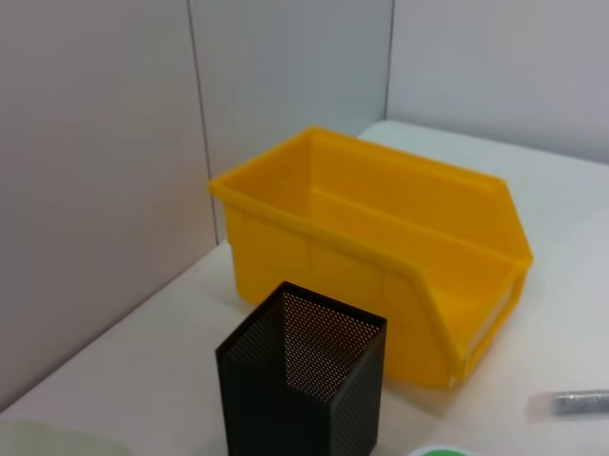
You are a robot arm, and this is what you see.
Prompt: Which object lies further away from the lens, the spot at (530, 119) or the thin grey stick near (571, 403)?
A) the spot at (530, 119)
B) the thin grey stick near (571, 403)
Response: A

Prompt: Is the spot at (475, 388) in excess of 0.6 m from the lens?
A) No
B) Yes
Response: A

